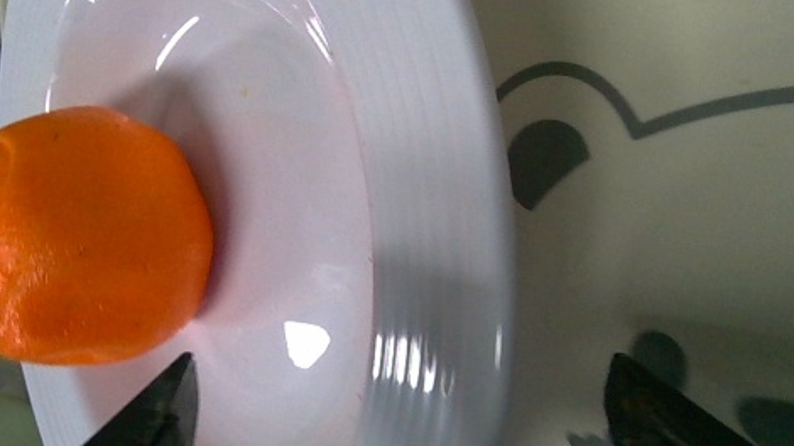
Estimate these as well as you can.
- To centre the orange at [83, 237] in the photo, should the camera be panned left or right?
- Left.
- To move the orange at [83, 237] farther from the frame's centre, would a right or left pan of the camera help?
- Right.
